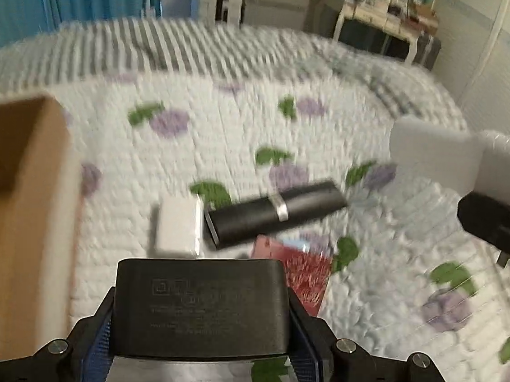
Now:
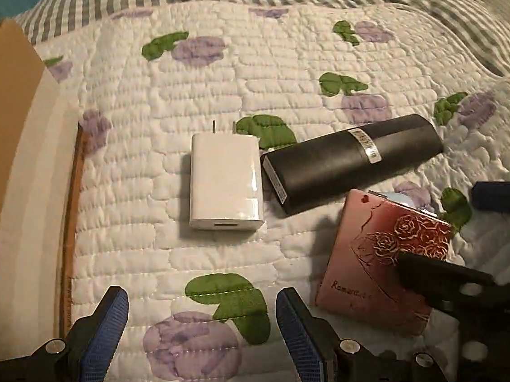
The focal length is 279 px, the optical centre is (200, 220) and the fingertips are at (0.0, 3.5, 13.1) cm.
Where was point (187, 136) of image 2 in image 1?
[156, 192]
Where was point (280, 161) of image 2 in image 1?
[216, 217]
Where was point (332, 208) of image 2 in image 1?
[249, 247]
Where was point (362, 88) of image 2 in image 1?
[289, 159]
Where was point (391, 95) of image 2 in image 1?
[312, 164]
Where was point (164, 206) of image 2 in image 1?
[138, 240]
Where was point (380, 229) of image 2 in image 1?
[277, 263]
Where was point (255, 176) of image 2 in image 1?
[198, 226]
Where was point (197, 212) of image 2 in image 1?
[160, 246]
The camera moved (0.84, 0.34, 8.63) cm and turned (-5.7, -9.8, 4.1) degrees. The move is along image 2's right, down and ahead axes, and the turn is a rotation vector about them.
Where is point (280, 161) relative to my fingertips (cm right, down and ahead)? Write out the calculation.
In image 1: (216, 217)
Lens distortion: too large to triangulate
Depth by eye ≈ 15.2 cm
Right of the camera ≈ 4.6 cm
Down from the camera ≈ -3.4 cm
From the fingertips = (right, down, depth) − fingertips = (4.6, -3.4, 15.2) − (0.0, 3.5, 13.1) = (4.6, -6.9, 2.1) cm
Between the fingers? no
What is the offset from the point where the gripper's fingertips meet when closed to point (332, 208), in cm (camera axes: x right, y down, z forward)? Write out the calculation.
In image 1: (249, 247)
Lens distortion: too large to triangulate
Depth by eye ≈ 15.5 cm
Right of the camera ≈ 8.0 cm
Down from the camera ≈ -0.8 cm
From the fingertips = (right, down, depth) − fingertips = (8.0, -0.8, 15.5) − (0.0, 3.5, 13.1) = (8.0, -4.3, 2.4) cm
Between the fingers? no
